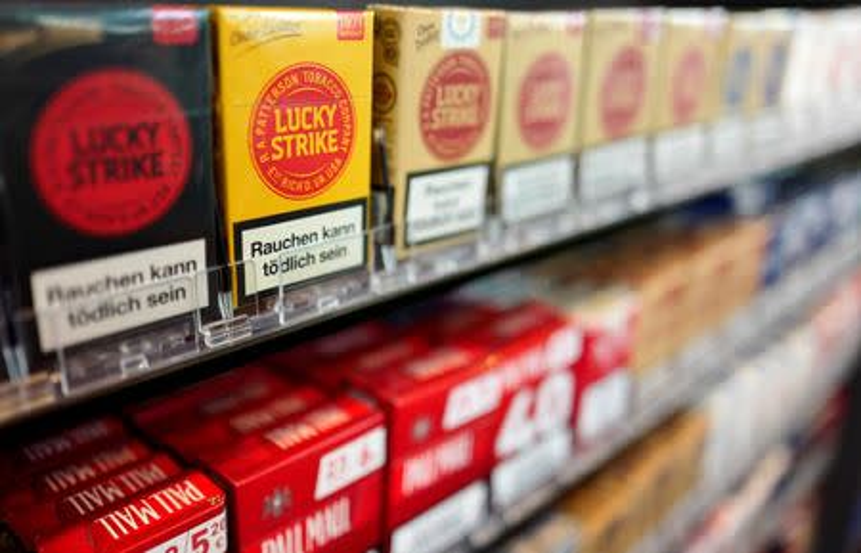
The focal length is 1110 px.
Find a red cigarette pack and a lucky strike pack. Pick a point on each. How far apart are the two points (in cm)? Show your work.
Red cigarette pack: pixel (530, 395), depth ≈ 47.5 cm
Lucky strike pack: pixel (295, 142), depth ≈ 35.4 cm
Offset across the image ≈ 12.7 cm
Depth offset = 47.5 - 35.4 = 12.1 cm
Total distance = √(offset across the image² + depth offset²) = √(12.7² + 12.1²) = 17.5 cm
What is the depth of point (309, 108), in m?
0.355
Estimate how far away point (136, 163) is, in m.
0.321
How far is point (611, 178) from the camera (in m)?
0.497
